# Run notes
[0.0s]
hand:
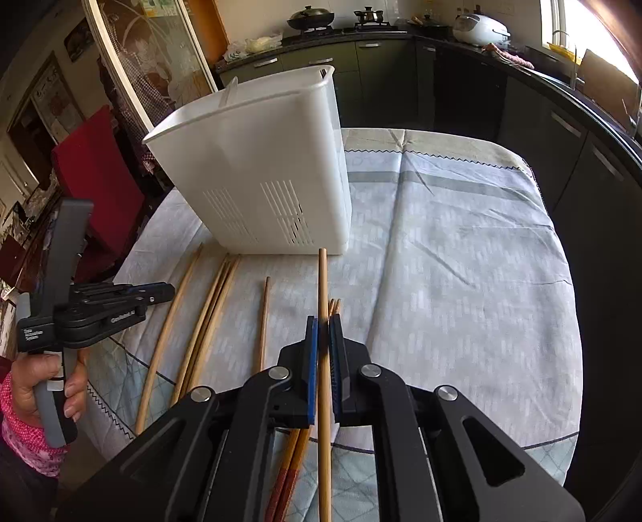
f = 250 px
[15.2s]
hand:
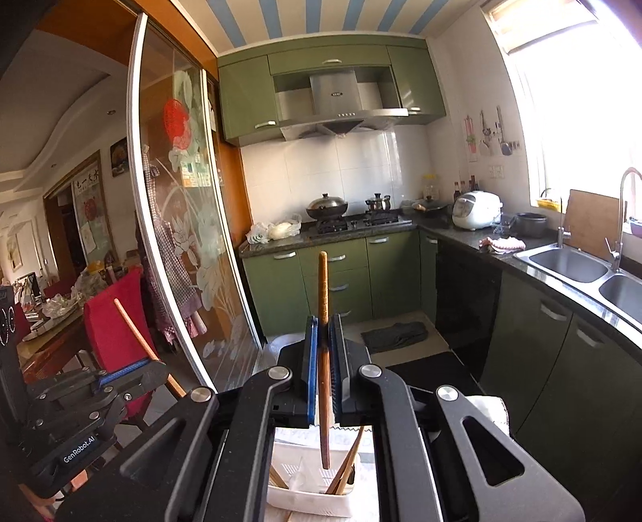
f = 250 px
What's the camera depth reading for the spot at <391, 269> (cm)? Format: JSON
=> {"estimate_cm": 172.2}
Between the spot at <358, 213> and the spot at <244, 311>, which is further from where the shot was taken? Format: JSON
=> {"estimate": "spot at <358, 213>"}
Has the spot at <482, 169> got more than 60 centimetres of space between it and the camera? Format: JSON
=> {"estimate": true}
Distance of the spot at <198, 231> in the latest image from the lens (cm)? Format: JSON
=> {"estimate_cm": 114.4}
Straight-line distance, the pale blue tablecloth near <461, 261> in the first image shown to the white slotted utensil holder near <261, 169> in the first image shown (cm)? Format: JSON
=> {"estimate_cm": 18.6}
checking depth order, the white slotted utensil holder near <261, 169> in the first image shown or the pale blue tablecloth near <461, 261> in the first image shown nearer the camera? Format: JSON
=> {"estimate": "white slotted utensil holder"}
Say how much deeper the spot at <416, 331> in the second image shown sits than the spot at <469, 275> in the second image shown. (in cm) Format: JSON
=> {"estimate_cm": 63.1}
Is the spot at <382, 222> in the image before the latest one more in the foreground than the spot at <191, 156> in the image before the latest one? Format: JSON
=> {"estimate": false}
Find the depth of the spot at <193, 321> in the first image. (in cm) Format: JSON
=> {"estimate_cm": 22.5}
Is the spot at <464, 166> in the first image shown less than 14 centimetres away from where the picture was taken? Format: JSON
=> {"estimate": false}
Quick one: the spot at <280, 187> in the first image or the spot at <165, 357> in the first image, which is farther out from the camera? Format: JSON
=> {"estimate": "spot at <165, 357> in the first image"}
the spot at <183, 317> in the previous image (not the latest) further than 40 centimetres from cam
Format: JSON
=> {"estimate": false}
